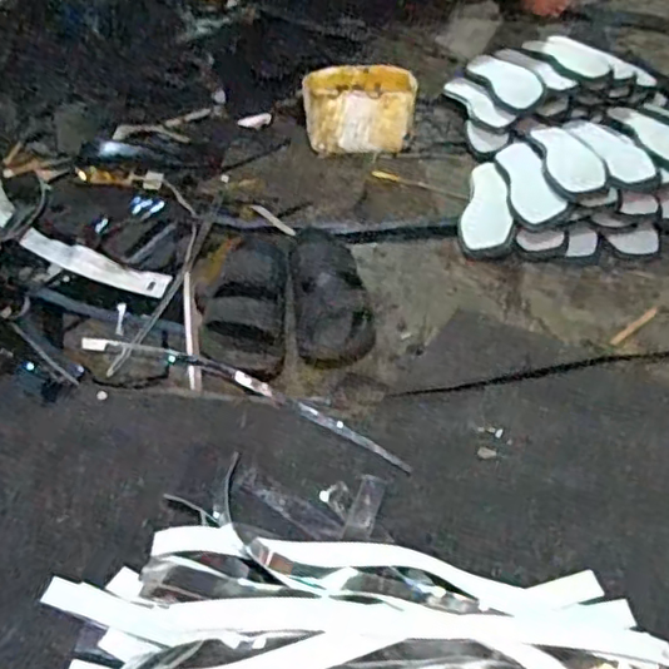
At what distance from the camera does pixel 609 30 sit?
165.3cm

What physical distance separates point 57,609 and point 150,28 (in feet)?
4.308

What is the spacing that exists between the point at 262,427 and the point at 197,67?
3.262 feet

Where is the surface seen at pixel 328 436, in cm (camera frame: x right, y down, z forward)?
(-0.6, 11.7, 81.4)

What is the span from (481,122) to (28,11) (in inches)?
38.19

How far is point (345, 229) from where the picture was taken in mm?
1156

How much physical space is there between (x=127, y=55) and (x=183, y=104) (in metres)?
0.204

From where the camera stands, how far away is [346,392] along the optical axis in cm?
89.8

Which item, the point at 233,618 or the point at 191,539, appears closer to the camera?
the point at 233,618

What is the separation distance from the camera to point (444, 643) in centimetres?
61.5

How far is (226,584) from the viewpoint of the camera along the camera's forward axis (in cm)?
68.2

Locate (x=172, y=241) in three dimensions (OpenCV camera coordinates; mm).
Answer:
(-252, -145, 1108)

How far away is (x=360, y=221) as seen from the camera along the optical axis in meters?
1.177

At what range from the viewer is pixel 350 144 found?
1289 mm

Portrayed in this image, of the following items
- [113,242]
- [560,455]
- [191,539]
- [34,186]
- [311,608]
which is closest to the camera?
[311,608]

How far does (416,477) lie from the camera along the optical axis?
2.571ft

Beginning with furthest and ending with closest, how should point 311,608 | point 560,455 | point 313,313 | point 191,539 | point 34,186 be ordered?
point 34,186 > point 313,313 > point 560,455 > point 191,539 > point 311,608

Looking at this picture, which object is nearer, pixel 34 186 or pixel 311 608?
pixel 311 608

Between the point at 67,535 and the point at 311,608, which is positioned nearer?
the point at 311,608

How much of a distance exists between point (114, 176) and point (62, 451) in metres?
0.598

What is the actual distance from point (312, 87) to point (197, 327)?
20.54 inches

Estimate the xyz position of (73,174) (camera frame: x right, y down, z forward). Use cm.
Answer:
(-46.2, -28.2, 125.8)

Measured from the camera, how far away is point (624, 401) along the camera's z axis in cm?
88.1
